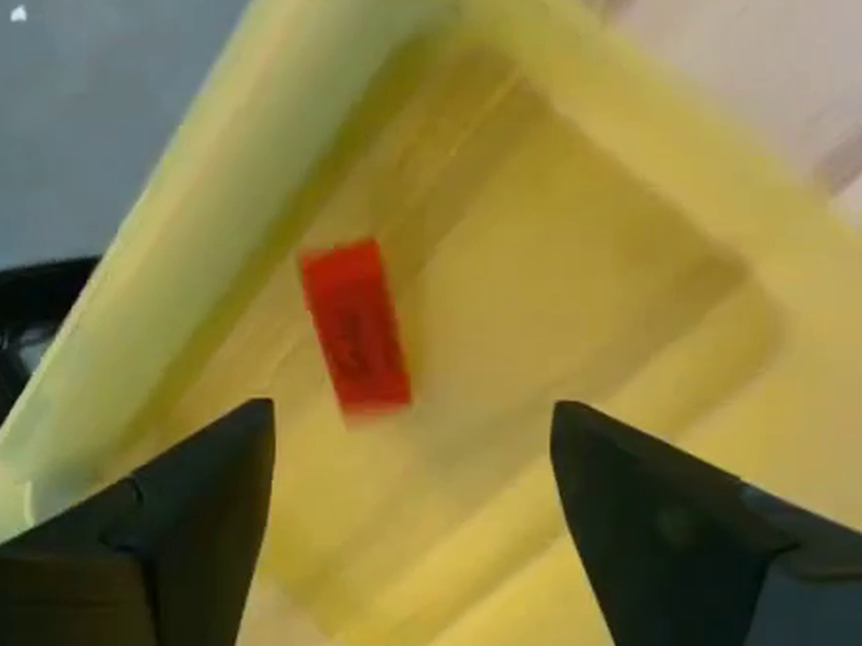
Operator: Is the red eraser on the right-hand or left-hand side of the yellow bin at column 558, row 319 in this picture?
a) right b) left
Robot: b
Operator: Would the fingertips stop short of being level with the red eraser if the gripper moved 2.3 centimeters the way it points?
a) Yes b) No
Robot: a
